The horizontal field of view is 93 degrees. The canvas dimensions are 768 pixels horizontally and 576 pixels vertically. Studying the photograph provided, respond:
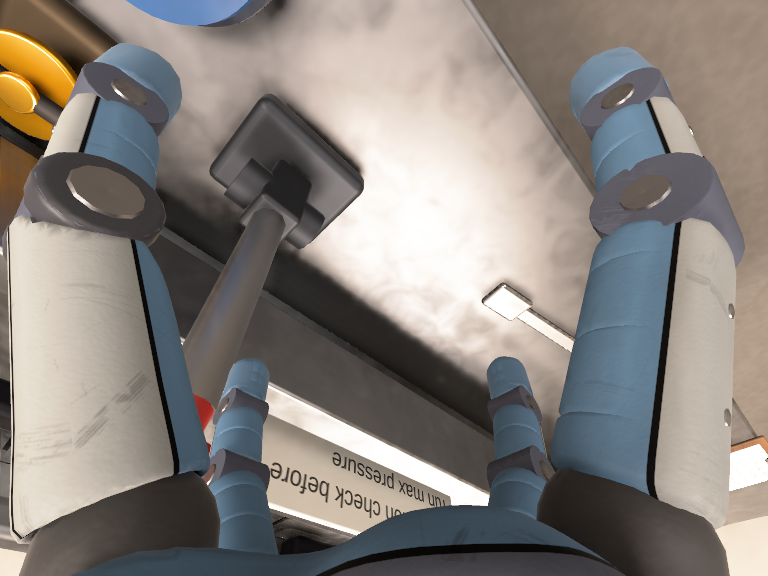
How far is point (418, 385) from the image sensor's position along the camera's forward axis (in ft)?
2.654

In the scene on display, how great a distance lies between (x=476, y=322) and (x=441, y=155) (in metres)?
0.327

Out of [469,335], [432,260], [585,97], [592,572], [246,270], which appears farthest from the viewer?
[469,335]

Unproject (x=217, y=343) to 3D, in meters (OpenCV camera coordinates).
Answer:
(-0.109, 0.036, 0.241)

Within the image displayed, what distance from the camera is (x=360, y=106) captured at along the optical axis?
447 millimetres

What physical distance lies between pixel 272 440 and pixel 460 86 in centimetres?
55.2

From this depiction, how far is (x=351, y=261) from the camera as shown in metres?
0.594

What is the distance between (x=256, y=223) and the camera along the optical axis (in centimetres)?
35.4

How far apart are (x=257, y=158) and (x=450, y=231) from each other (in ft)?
0.946

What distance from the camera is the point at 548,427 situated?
3.049ft

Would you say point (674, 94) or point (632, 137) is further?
point (674, 94)

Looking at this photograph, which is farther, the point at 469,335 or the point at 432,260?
the point at 469,335

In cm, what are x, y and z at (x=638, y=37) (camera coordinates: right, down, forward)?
(77.9, -76.7, 112.6)

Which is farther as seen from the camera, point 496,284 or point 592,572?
point 496,284

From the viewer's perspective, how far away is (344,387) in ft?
1.806

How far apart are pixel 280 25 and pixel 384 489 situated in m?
0.714

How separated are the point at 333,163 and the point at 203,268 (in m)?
0.218

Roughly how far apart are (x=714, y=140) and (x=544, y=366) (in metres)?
1.236

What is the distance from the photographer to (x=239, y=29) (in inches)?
15.61

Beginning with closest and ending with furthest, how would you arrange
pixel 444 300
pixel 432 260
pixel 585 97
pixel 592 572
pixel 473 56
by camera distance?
pixel 592 572 < pixel 585 97 < pixel 473 56 < pixel 432 260 < pixel 444 300

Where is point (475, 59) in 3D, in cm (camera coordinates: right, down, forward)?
(10.4, -25.9, 41.7)

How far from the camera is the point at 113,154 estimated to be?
6.5 cm

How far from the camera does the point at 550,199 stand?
0.529 m
